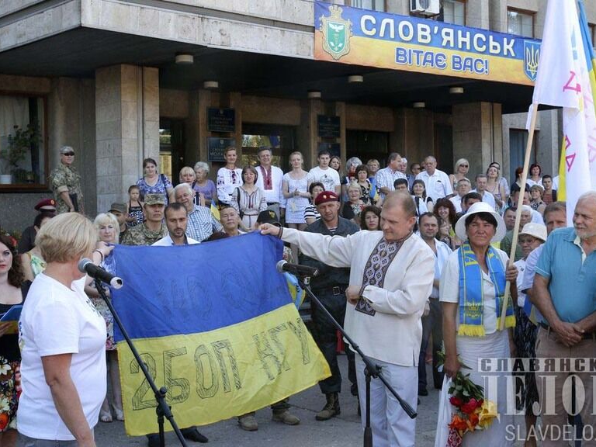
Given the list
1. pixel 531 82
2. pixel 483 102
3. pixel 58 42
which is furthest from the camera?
pixel 483 102

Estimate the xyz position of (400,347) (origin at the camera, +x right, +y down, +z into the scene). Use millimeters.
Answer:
(711, 863, 5258)

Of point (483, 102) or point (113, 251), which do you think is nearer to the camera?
point (113, 251)

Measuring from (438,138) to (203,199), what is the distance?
12.8 metres

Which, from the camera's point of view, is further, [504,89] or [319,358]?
[504,89]

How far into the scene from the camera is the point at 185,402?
5336 mm

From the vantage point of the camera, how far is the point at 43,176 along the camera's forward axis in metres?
15.5

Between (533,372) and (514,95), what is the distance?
1471 cm

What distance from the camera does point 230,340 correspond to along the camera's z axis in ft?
18.5

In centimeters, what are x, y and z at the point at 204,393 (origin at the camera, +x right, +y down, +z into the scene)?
(-67, 122, 540)

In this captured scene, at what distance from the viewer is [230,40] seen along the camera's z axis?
12.4 meters

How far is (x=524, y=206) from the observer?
29.4ft

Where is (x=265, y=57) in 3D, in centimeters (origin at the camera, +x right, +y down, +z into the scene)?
(-59, -298, 1344)

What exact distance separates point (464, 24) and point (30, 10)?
14527mm

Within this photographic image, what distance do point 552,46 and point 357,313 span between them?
3.08 metres

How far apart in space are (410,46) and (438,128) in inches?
332

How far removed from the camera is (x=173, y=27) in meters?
11.7

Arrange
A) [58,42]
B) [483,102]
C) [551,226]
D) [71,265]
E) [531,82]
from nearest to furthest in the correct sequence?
[71,265] → [551,226] → [58,42] → [531,82] → [483,102]

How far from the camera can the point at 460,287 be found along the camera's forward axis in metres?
5.43

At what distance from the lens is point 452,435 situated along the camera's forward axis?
5438 mm

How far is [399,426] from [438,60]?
11.3 meters

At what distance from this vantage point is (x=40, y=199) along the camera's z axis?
15.1 m

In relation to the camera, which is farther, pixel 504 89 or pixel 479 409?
pixel 504 89
